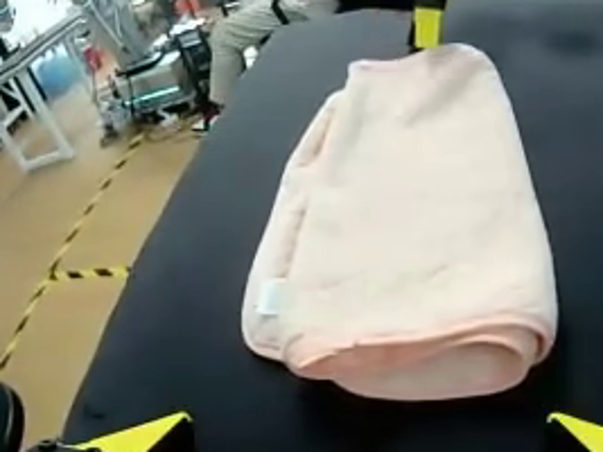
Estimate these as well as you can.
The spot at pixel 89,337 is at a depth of 57.3 in.
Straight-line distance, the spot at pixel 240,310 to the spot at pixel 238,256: 2.3 in.
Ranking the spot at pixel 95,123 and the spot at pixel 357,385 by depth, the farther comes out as the spot at pixel 95,123.
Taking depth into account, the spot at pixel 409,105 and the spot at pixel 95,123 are 114.0 in apart.
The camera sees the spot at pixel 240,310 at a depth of 13.8 in.
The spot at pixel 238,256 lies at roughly 15.6 in from the camera.
